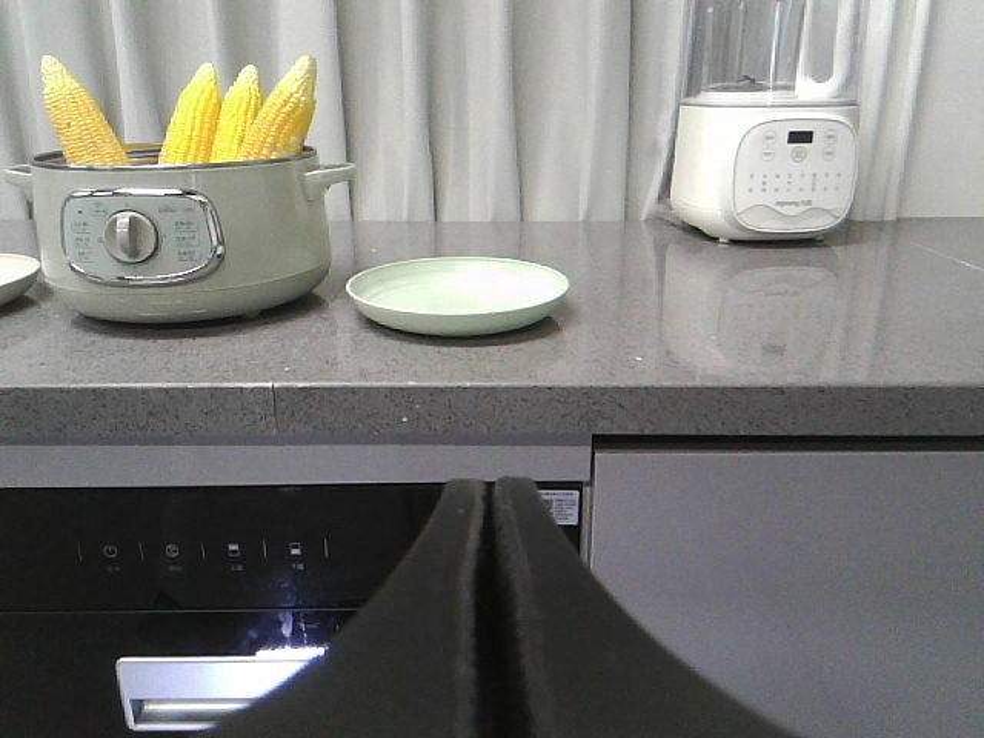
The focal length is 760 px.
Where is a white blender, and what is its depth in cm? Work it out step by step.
Pixel: (766, 126)
Edge pixels: (678, 115), (856, 123)
Apparent span = √((856 - 678)² + (123 - 115)²) = 178 px
Actual span ≈ 21.2 cm
Depth = focal length × actual span / apparent span = 760 × 21.2 / 178 = 90.5 cm
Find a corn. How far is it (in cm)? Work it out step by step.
Pixel: (86, 137)
Edge pixels: (54, 127), (96, 102)
Apparent span = √((96 - 54)² + (127 - 102)²) = 49 px
Actual span ≈ 4.2 cm
Depth = focal length × actual span / apparent span = 760 × 4.2 / 49 = 65.1 cm
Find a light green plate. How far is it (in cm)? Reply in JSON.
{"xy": [442, 295], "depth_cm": 71.1}
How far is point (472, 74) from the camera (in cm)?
106.9
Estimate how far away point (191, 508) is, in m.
0.576
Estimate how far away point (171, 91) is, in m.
1.082
